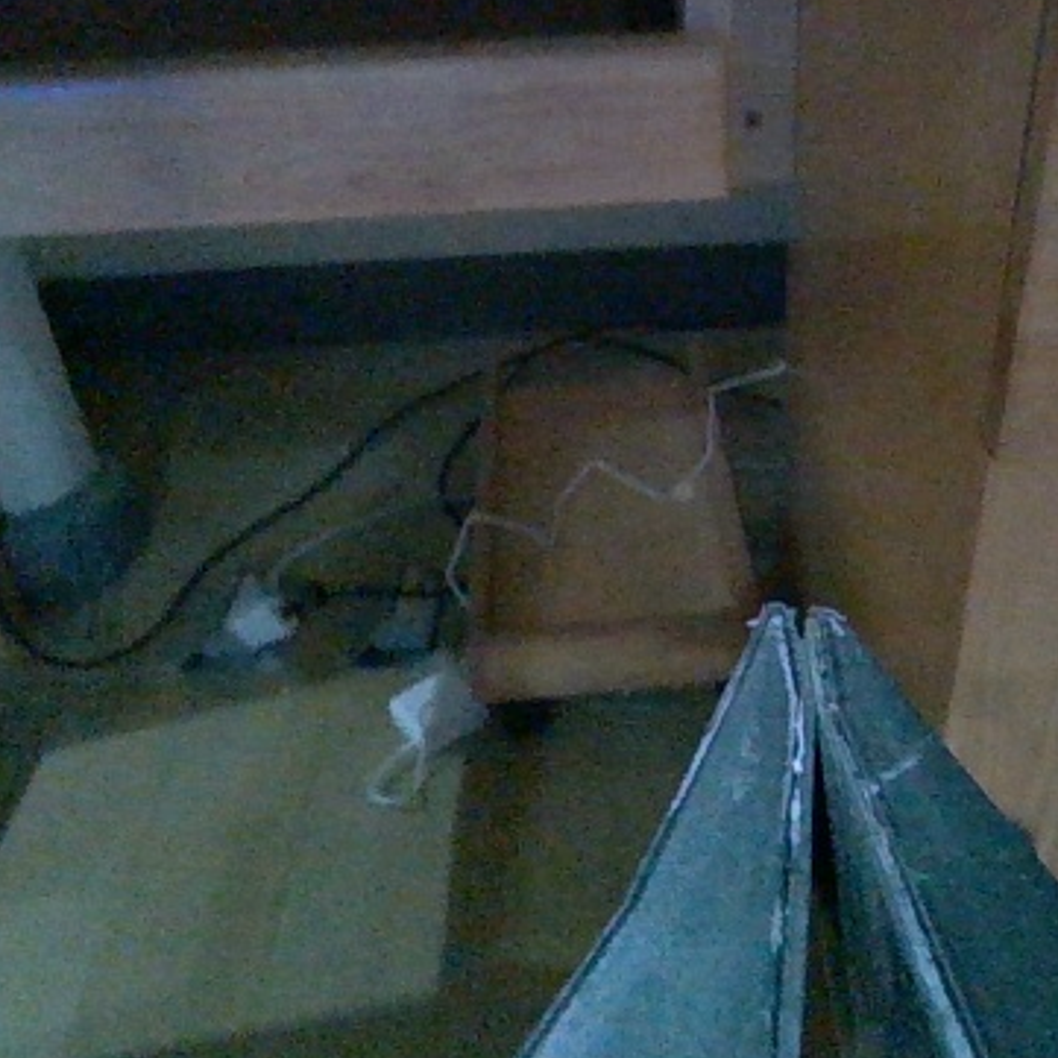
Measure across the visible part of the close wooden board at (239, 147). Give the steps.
Real span ~ 4.7 cm
Edge pixels: (235, 59), (243, 220)
Span in the image = sqrt((243 - 235)**2 + (220 - 59)**2) = 161 px
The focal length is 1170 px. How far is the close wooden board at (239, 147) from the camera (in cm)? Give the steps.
Depth = focal length * real span / span in the image = 1170 * 4.7 / 161 = 34.2 cm
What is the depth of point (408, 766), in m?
1.014
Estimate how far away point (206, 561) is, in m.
1.247
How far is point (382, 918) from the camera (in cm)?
89.2
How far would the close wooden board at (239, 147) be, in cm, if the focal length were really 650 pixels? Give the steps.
Depth = focal length * real span / span in the image = 650 * 4.7 / 161 = 19.0 cm
